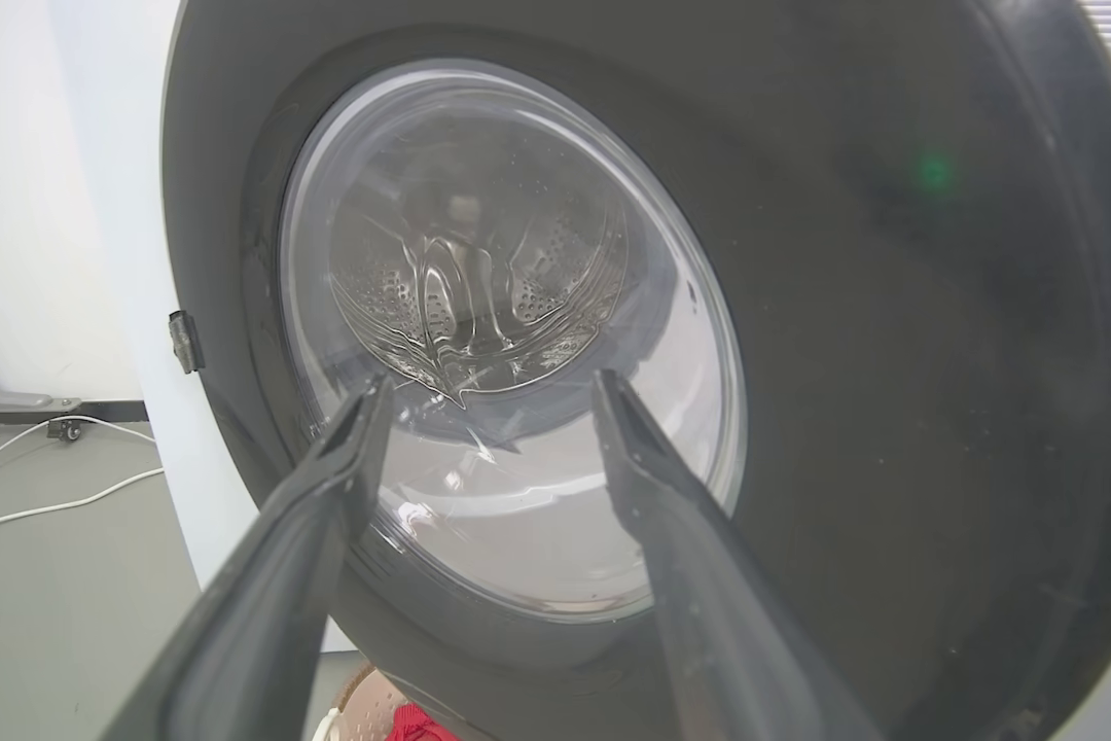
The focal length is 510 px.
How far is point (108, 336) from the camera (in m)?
0.990
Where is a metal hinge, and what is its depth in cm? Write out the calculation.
Pixel: (183, 336)
Opposite edges: (176, 312), (192, 371)
Span in pixels = √((192 − 176)² + (371 − 312)²) = 61 px
True span ≈ 4.7 cm
Depth = focal length × true span ÷ span in pixels = 510 × 4.7 ÷ 61 = 39.3 cm
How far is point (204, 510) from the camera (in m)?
0.494
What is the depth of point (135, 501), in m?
0.871
